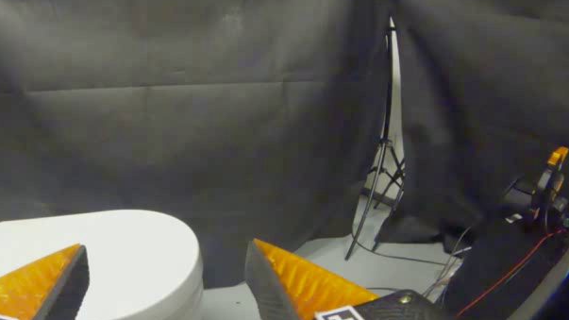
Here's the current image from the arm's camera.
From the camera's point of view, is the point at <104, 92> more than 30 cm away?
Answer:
yes
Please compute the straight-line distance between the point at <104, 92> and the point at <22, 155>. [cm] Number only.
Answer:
30.7
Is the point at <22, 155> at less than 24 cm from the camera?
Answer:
no
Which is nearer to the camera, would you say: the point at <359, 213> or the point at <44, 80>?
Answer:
point at <44, 80>
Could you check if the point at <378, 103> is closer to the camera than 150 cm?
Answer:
yes
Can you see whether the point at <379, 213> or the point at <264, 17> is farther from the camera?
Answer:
point at <379, 213>
